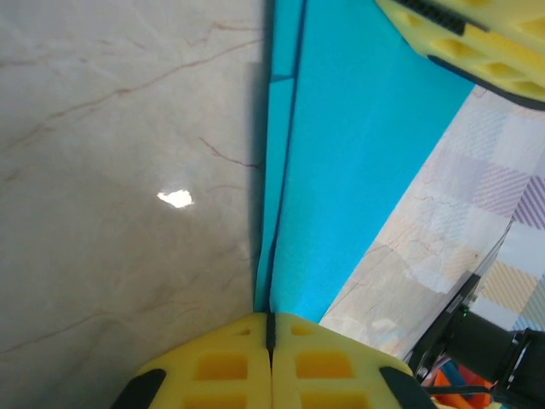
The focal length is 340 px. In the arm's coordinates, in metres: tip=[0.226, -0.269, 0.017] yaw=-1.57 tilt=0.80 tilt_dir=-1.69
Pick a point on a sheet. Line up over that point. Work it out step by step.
Sheet: pixel (349, 145)
Going straight down, the gripper lands at: (262, 325)
Error right in the image ≈ 0.024 m
Error up in the image ≈ 0.049 m
Image right, in the arm's axes = (cos(yaw), sin(yaw)) = (cos(-1.57), sin(-1.57)) = (0.001, -1.000)
Image up, in the arm's axes = (-sin(yaw), cos(yaw)) = (1.000, 0.001)
Move = error right · image right + error up · image up = 0.024 · (0.001, -1.000) + 0.049 · (1.000, 0.001) = (0.049, -0.024) m
New position = tip + move = (0.226, -0.269) + (0.049, -0.024) = (0.275, -0.293) m
Distance to move = √(0.049² + (-0.024)²) = 0.055 m
Lined up already (within 0.02 m)? 0.055 ≥ 0.02, so no
